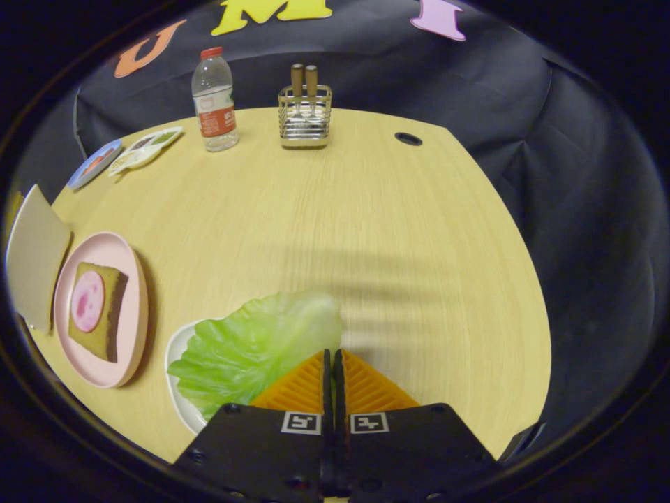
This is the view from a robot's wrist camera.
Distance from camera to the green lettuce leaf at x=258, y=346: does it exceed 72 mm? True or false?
True.
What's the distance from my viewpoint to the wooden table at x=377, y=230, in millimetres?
228 mm.
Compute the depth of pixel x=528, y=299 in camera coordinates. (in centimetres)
18.7 cm.
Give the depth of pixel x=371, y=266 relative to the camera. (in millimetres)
201 mm.
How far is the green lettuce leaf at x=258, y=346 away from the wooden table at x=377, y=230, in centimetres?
16.6 cm.
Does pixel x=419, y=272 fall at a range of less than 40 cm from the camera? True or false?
True.
